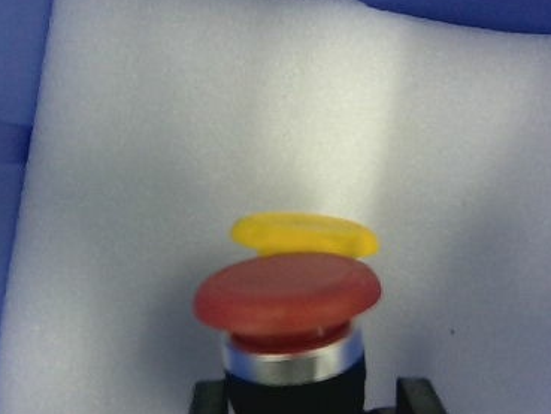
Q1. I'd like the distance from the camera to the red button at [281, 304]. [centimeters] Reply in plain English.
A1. The estimated depth of the red button at [281, 304] from the camera is 15.3 centimeters.

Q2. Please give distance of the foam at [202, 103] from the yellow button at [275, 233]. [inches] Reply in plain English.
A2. The foam at [202, 103] and the yellow button at [275, 233] sit about 1.9 inches from each other.

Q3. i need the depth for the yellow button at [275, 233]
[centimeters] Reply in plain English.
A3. The yellow button at [275, 233] appears at a camera distance of 18.5 centimeters.

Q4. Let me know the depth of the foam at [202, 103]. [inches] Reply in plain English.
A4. Looking through the camera, the foam at [202, 103] is about 8.1 inches away.

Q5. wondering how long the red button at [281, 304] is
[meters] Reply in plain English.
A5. Along its longest axis, the red button at [281, 304] measures 0.043 meters.

